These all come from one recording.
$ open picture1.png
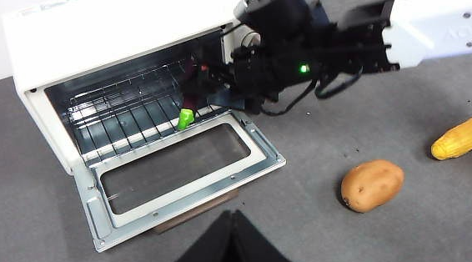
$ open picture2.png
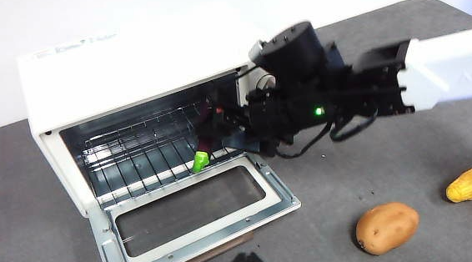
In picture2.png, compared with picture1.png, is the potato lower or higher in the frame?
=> lower
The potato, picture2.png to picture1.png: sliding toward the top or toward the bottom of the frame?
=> toward the top
